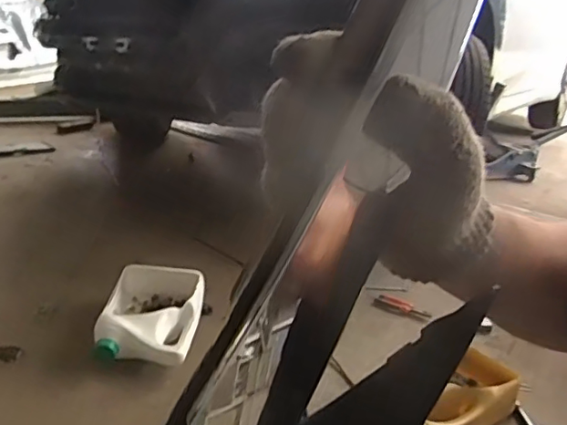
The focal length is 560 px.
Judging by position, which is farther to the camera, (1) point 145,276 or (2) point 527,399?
(1) point 145,276

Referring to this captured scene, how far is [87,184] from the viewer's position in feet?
7.46

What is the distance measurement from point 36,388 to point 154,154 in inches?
64.96

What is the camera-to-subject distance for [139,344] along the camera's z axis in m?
1.16

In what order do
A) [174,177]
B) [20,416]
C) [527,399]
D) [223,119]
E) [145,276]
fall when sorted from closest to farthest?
[20,416], [527,399], [145,276], [223,119], [174,177]

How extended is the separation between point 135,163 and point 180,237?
772 mm

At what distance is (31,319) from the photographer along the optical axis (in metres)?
1.29

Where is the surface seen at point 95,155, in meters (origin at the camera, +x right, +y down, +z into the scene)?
(-0.845, -0.256, 2.497)

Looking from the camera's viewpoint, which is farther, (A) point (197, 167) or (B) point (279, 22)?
(A) point (197, 167)

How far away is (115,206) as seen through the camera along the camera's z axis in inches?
87.50

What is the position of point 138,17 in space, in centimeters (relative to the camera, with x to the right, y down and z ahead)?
(-44.2, -59.1, 168.9)

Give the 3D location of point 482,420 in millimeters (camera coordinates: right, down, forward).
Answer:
(385, 402, 1074)

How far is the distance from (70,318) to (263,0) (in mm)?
974

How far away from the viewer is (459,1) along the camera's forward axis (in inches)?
40.84

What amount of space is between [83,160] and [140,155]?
287 millimetres

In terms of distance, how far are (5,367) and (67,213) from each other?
38.60 inches

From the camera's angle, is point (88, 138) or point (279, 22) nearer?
point (279, 22)

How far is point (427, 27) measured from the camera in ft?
3.58

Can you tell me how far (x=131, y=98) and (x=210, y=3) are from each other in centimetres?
50.1

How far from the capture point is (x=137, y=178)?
2.47m

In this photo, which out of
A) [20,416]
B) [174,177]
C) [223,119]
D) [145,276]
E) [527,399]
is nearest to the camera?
[20,416]

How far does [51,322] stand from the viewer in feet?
4.29

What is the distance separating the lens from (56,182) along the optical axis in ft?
7.16
